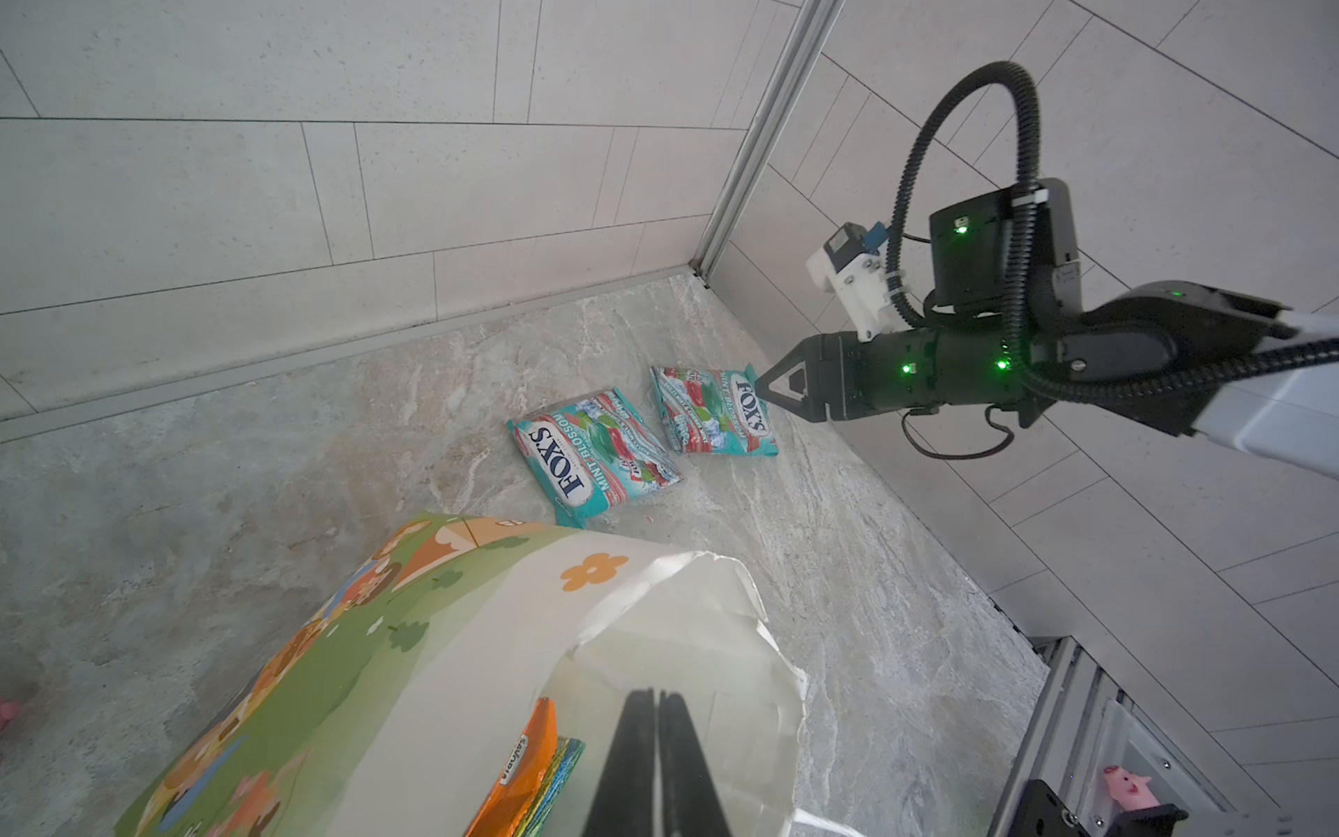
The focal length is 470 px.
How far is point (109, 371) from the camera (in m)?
0.398
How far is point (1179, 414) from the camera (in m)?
0.238
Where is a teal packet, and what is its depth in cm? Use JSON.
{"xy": [593, 451], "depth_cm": 47.5}
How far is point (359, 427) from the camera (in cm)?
44.7
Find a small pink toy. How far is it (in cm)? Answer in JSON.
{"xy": [1127, 786], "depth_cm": 48.0}
